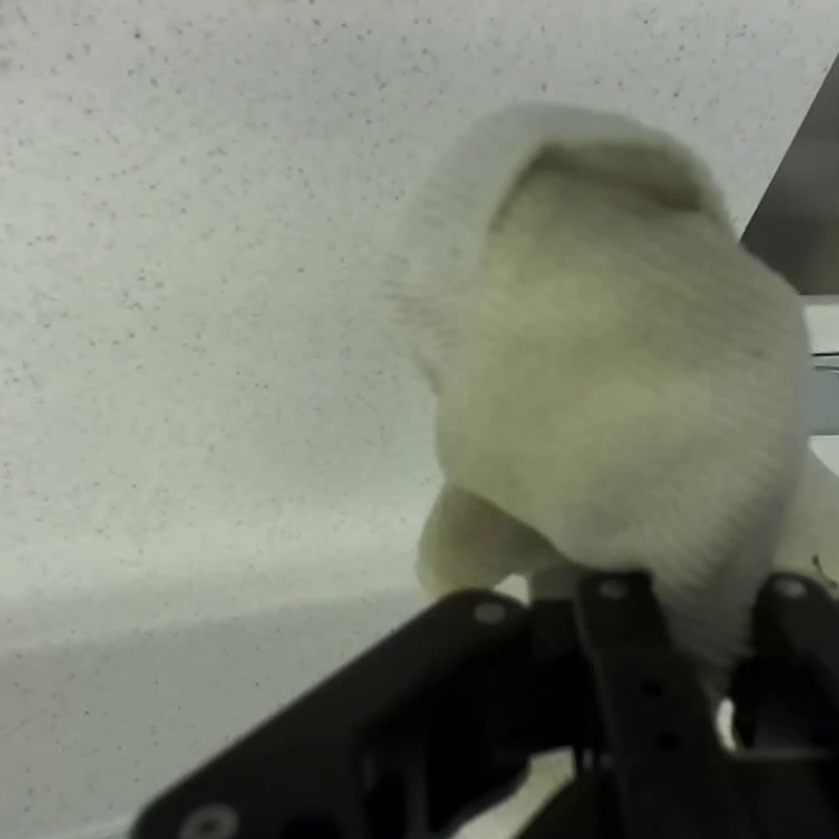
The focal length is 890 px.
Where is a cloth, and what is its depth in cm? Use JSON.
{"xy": [621, 386], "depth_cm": 13.3}
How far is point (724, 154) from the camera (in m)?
0.375
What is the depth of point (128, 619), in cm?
45.8
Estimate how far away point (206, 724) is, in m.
0.444
